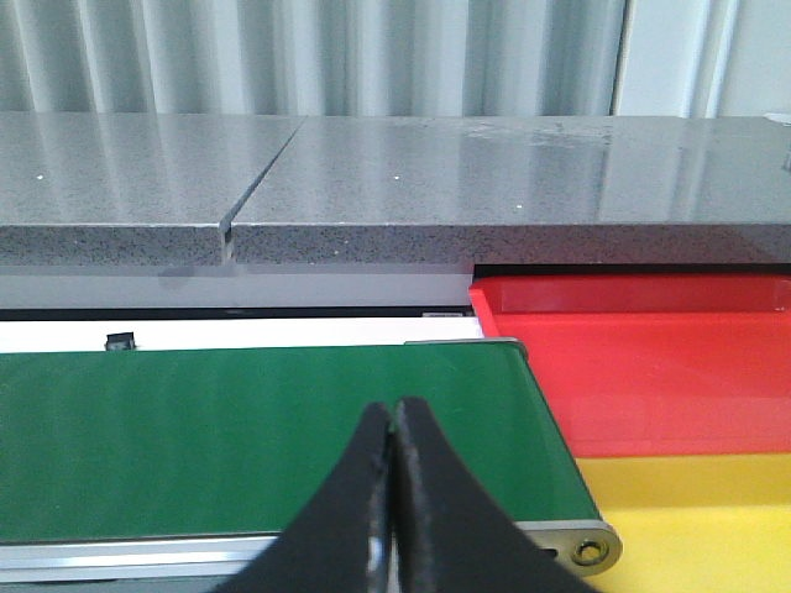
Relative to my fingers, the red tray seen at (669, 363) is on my right.
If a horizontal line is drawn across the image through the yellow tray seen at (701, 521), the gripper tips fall above it.
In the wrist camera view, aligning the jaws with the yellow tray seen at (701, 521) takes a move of 17 cm to the right and 17 cm down.
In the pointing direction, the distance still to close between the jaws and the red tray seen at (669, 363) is 34 cm.
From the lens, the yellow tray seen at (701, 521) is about 34 cm away.
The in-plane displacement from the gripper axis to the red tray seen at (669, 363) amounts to 22 cm to the right and 16 cm down.
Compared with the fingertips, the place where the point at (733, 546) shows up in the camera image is lower.
